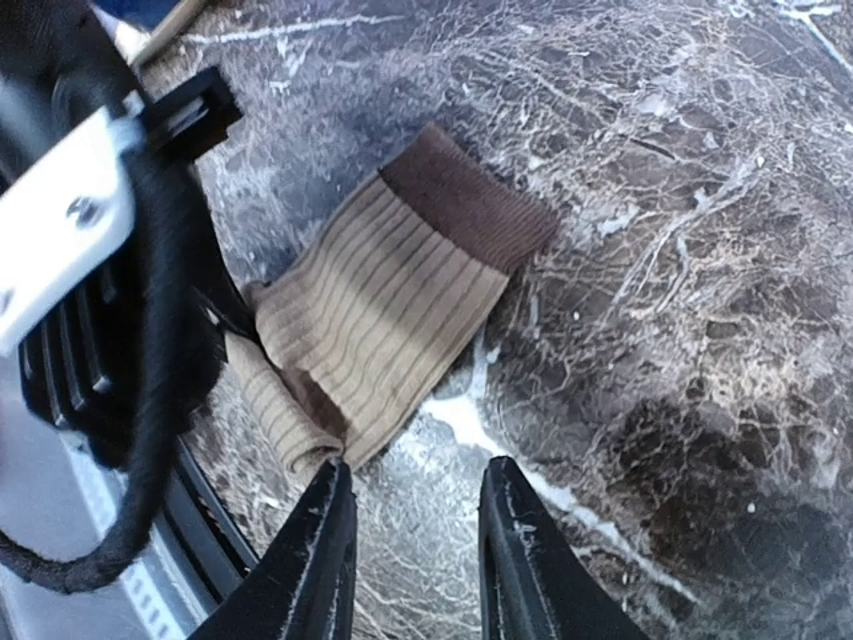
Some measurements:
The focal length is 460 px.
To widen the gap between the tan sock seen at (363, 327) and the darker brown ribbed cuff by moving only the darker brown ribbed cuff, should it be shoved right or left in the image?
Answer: right
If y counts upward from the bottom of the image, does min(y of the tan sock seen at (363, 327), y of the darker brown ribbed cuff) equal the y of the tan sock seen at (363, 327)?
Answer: yes
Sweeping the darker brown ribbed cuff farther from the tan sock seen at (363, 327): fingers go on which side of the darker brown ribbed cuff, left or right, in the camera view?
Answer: left
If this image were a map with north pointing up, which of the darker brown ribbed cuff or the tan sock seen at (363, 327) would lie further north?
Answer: the darker brown ribbed cuff
